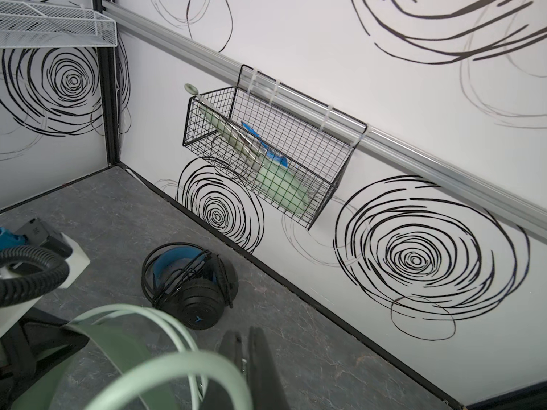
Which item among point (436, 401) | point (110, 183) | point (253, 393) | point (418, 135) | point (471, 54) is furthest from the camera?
point (110, 183)

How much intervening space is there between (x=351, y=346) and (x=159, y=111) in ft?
2.54

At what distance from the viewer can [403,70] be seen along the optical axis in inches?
16.28

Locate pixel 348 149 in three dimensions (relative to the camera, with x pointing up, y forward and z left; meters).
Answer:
(0.096, 0.471, -0.134)

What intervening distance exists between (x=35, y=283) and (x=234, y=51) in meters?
0.52

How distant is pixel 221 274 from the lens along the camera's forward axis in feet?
1.69

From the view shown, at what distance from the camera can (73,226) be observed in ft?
1.81

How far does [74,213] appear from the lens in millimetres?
577

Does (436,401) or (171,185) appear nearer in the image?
(436,401)

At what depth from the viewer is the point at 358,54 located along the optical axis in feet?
1.40

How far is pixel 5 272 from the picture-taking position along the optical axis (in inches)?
5.51

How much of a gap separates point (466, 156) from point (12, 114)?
928mm

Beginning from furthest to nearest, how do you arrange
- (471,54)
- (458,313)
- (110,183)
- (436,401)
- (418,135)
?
(110,183)
(436,401)
(458,313)
(418,135)
(471,54)

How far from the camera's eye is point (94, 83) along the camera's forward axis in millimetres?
631

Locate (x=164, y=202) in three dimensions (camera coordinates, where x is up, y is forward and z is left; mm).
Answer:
(8, 725, 346)

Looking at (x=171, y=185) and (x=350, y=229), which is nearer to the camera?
(x=350, y=229)

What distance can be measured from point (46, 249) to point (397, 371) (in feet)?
2.41

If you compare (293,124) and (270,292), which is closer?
(293,124)

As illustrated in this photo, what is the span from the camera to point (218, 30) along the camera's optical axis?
0.50 meters

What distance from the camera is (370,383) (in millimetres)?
573

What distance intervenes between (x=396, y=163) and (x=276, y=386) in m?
0.49

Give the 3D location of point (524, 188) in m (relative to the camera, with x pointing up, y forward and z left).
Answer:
(0.024, 0.425, -0.376)

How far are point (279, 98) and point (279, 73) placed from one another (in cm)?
5.3
